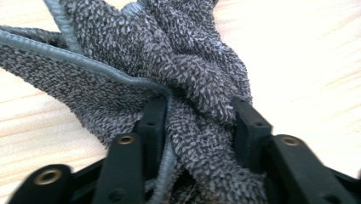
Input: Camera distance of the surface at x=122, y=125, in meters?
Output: ~0.09 meters
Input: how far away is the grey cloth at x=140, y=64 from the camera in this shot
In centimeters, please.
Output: ~9 centimeters
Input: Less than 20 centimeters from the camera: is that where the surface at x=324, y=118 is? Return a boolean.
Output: True
